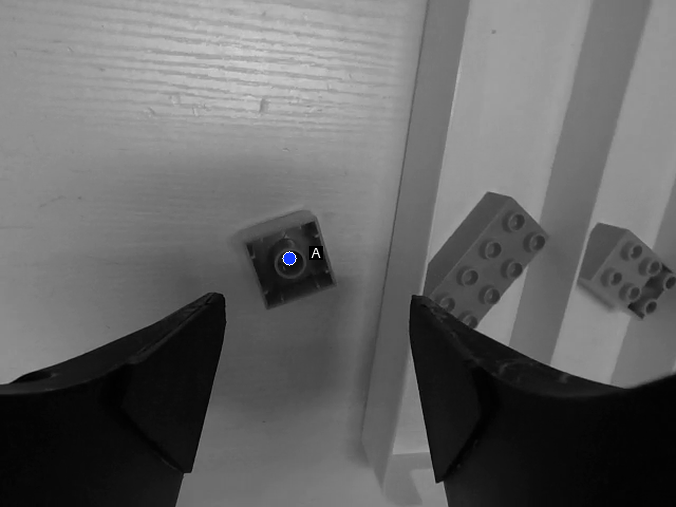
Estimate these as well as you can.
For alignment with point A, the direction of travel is left.
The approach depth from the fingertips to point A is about 28 millimeters.
